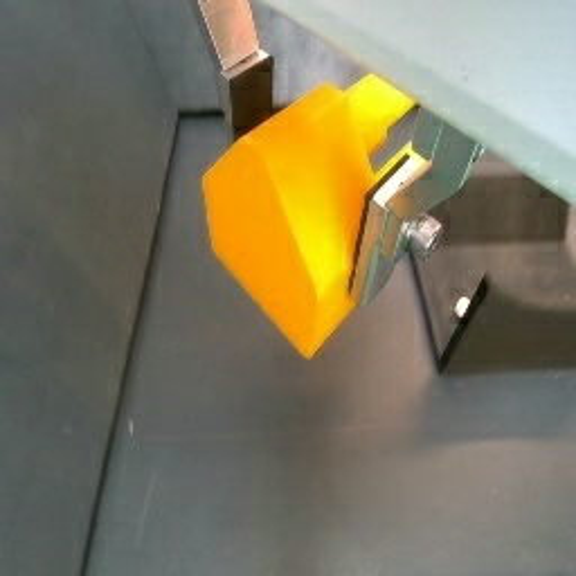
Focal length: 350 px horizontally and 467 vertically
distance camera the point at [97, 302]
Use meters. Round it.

0.23

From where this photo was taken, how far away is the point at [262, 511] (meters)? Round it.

0.20

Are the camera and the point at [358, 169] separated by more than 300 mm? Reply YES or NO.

NO

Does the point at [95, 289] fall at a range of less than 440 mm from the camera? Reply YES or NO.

YES

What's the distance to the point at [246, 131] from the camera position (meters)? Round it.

0.16

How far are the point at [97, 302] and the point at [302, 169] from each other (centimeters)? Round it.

17

